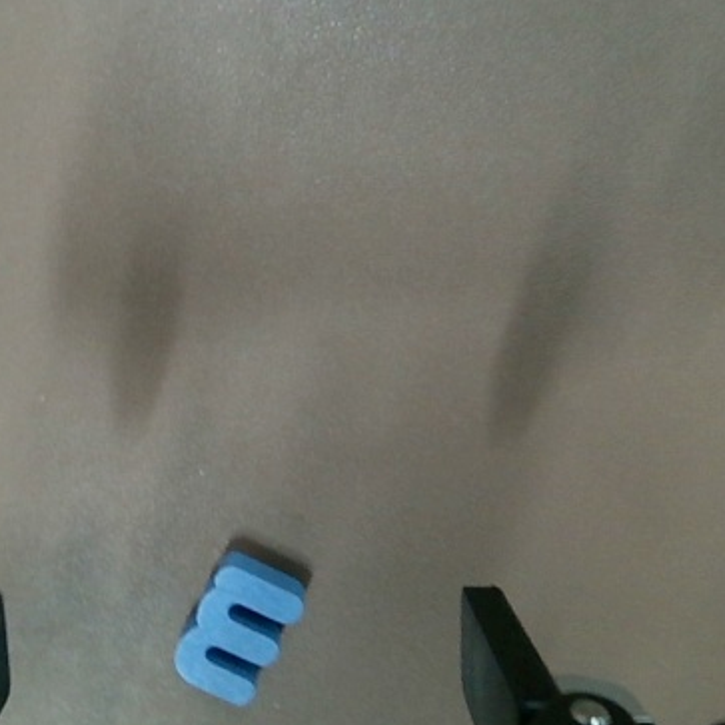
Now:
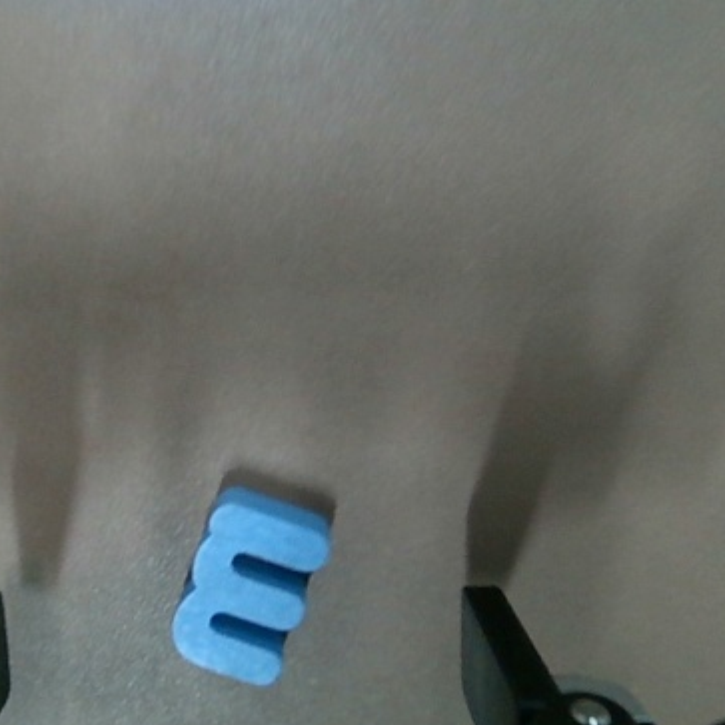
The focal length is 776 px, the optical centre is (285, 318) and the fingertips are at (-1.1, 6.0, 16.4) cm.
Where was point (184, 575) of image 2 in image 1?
[187, 613]
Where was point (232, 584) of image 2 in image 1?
[226, 626]
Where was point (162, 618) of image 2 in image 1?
[166, 643]
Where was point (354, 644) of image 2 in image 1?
[312, 680]
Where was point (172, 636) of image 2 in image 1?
[173, 659]
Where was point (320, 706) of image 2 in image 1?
out of view
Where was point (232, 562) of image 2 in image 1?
[228, 610]
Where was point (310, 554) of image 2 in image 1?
[288, 611]
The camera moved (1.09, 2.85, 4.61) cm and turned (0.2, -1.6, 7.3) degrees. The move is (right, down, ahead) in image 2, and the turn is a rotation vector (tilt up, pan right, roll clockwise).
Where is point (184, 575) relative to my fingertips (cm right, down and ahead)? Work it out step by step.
Match in image 1: (187, 613)
Lens distortion: small
Without the rotation = (187, 613) rotated by (-0.2, 1.6, -7.3) degrees = (247, 624)
Shift in x = 247 - 184 = 63 px
Pixels from centre = 247 - 285 = -38 px
Depth = (focal length * move right - pixels from centre * move ahead) / shift = (776 * 1.09 - (-38) * 4.61) / 63 = (845.84 - (-175.18)) / 63 = 1021.02 / 63 = 16.2 cm
Right of the camera = (x - centre x) * depth / focal length = (184 - 285) * 16.2 / 776 = -2.1 cm
Down from the camera = (y - centre y) * depth / focal length = (575 - 318) * 16.2 / 776 = 5.4 cm
Offset = (right, down, depth) - fingertips = (-2.1, 5.4, 16.2) - (-1.1, 6.0, 16.4) = (-1.0, -0.6, -0.2) cm
Between the fingers? yes
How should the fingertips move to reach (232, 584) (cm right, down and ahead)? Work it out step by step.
Match in image 1: (226, 626)
Lens distortion: small
Without the rotation = (226, 626) rotated by (-0.2, 1.6, -7.3) degrees = (287, 632)
Shift in x = 287 - 232 = 55 px
Pixels from centre = 287 - 285 = 2 px
Depth = (focal length * move right - pixels from centre * move ahead) / shift = (776 * 1.09 - 2 * 4.61) / 55 = (845.84 - 9.22) / 55 = 836.62 / 55 = 15.2 cm
Right of the camera = (x - centre x) * depth / focal length = (232 - 285) * 15.2 / 776 = -1.0 cm
Down from the camera = (y - centre y) * depth / focal length = (584 - 318) * 15.2 / 776 = 5.2 cm
Offset = (right, down, depth) - fingertips = (-1.0, 5.2, 15.2) - (-1.1, 6.0, 16.4) = (0.1, -0.8, -1.2) cm
Between the fingers? yes
